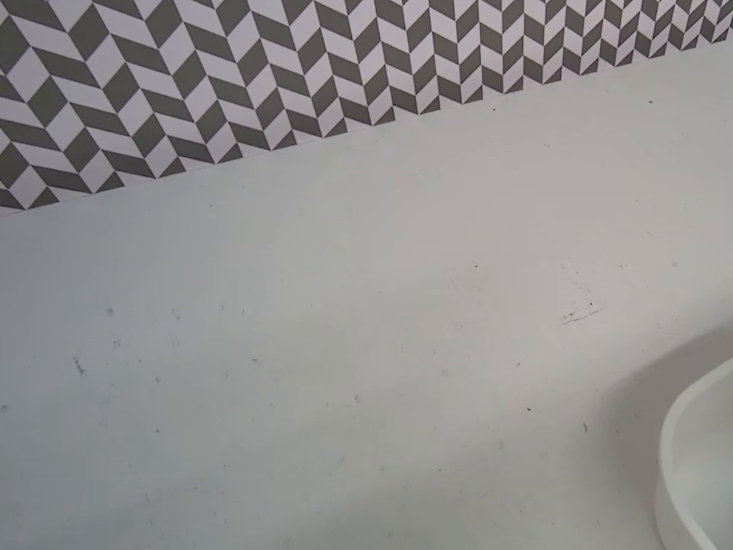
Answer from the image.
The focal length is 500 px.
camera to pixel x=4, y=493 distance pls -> 334 mm
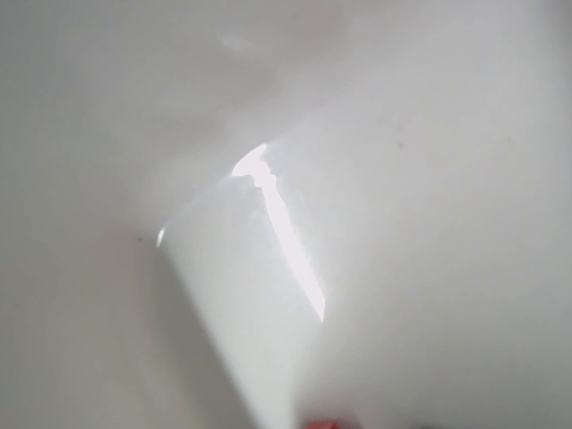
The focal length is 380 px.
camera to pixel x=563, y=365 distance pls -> 80 mm
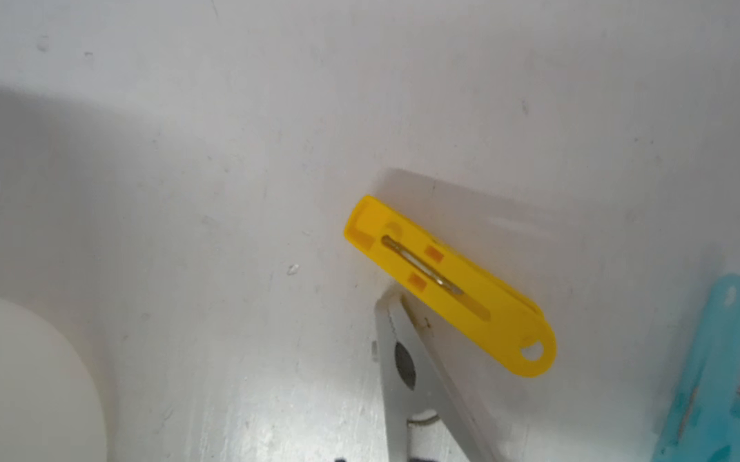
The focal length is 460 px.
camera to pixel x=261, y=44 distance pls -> 127 mm
